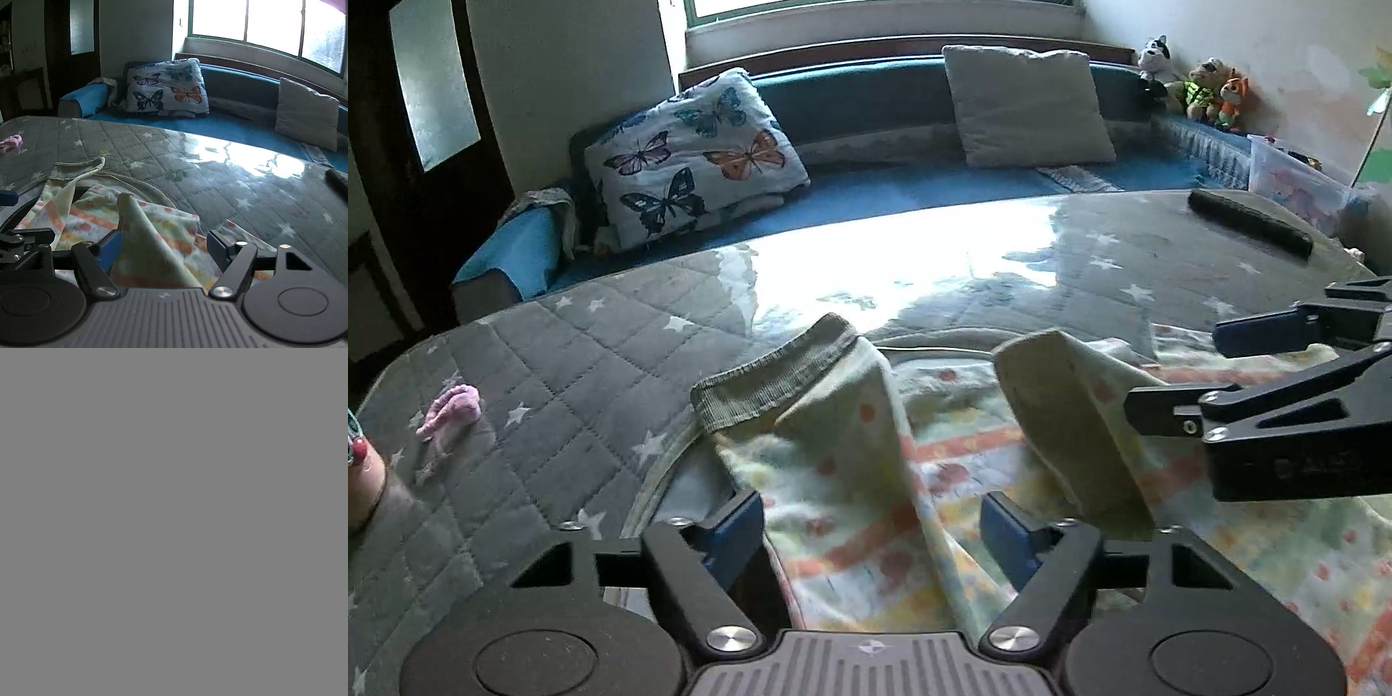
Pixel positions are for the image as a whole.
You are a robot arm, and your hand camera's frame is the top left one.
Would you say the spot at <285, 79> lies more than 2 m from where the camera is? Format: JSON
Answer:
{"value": false}
